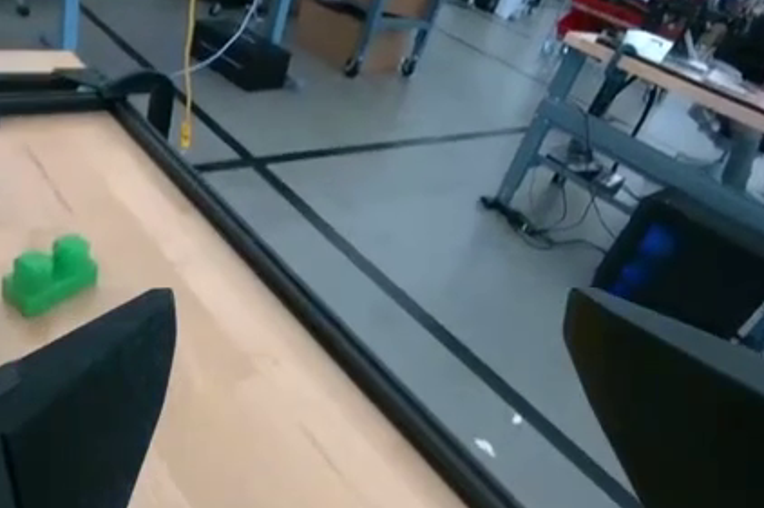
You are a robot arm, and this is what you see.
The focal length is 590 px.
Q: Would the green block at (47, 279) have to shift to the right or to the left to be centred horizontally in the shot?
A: right
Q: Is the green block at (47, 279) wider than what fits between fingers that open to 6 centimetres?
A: no
